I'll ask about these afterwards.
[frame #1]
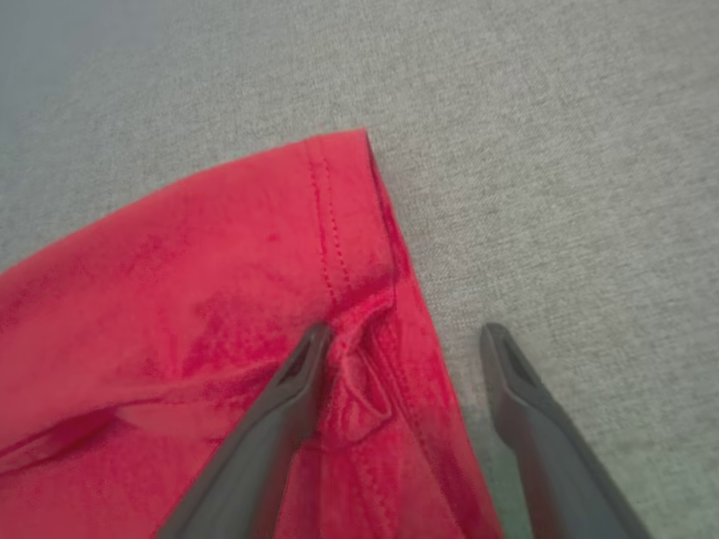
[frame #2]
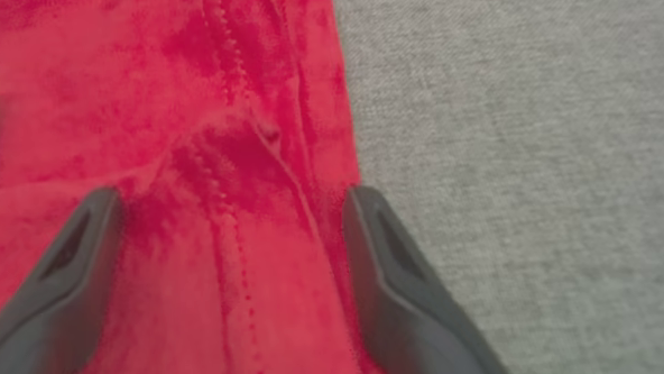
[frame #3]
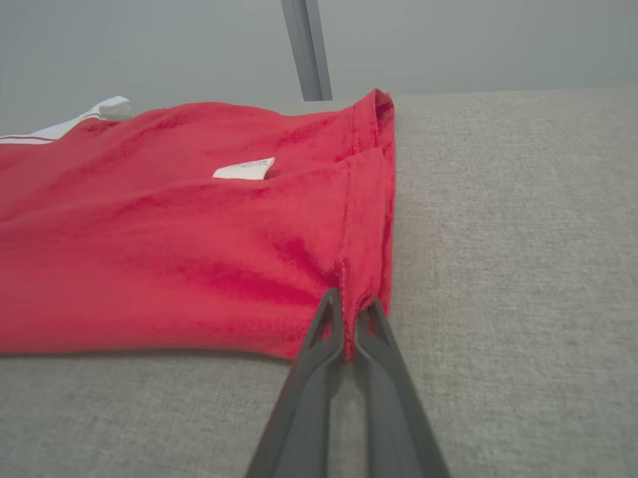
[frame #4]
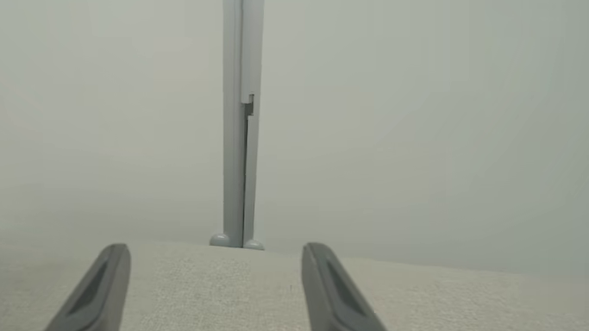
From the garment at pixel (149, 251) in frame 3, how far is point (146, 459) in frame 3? About 7.9 centimeters.
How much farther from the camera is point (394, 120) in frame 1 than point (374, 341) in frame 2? 3.8 centimeters.
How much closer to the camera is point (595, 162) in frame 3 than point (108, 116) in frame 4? 56.5 centimeters.
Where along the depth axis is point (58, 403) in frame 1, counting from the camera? About 11.2 centimeters.
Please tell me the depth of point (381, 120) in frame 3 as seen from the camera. About 21.2 centimeters.
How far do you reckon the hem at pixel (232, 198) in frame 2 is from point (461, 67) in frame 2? About 5.6 centimeters.
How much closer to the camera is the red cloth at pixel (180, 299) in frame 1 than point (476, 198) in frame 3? 4.3 centimeters.
